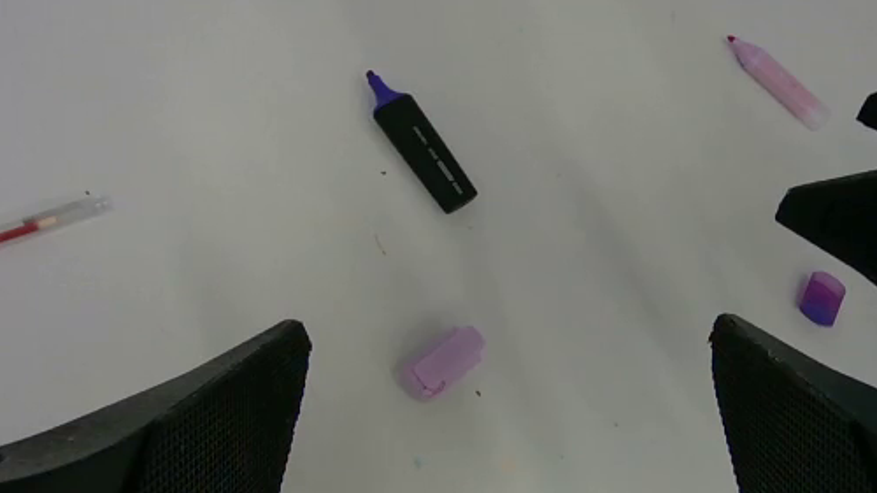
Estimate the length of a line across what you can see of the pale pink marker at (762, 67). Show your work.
Physical size ≈ 10.4 cm
Endpoints: (729, 37), (823, 123)
Size in pixels = √((823 - 729)² + (123 - 37)²) = 127 px
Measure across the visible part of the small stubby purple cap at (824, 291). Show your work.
Physical size ≈ 3.4 cm
Endpoints: (814, 321), (830, 275)
Size in pixels = √((830 - 814)² + (321 - 275)²) = 49 px
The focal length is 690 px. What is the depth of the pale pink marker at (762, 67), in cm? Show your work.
Distance = focal length × physical size / size in pixels = 690 × 10.4 / 127 = 56.5 cm
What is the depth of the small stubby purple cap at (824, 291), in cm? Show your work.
Distance = focal length × physical size / size in pixels = 690 × 3.4 / 49 = 47.9 cm
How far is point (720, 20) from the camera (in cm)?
55.9
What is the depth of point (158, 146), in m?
0.359
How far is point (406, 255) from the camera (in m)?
0.384
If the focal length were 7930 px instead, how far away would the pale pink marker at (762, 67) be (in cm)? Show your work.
Distance = focal length × physical size / size in pixels = 7930 × 10.4 / 127 = 649.4 cm
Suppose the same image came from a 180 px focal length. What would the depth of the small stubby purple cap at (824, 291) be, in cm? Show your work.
Distance = focal length × physical size / size in pixels = 180 × 3.4 / 49 = 12.5 cm
